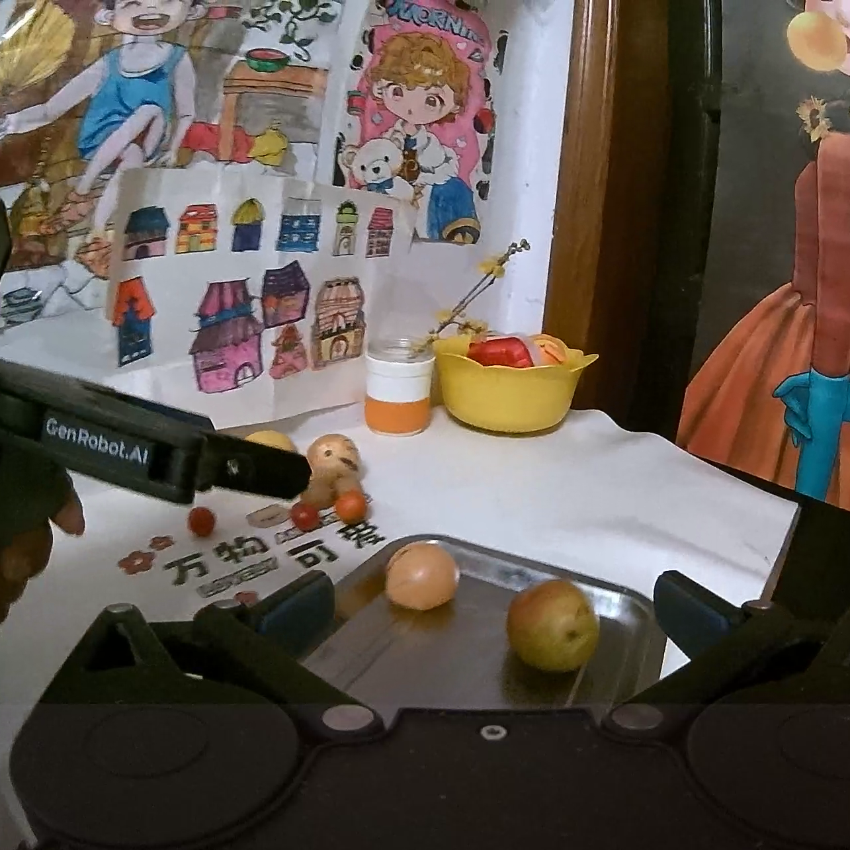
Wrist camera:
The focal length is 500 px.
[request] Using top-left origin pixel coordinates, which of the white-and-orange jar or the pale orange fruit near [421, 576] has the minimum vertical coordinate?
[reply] the white-and-orange jar
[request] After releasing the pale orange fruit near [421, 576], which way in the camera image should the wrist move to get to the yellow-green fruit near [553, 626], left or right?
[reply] right
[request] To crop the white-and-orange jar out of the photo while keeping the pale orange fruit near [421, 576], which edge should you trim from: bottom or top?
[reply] top
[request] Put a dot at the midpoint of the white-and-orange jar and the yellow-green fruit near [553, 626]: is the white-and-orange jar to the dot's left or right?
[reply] left
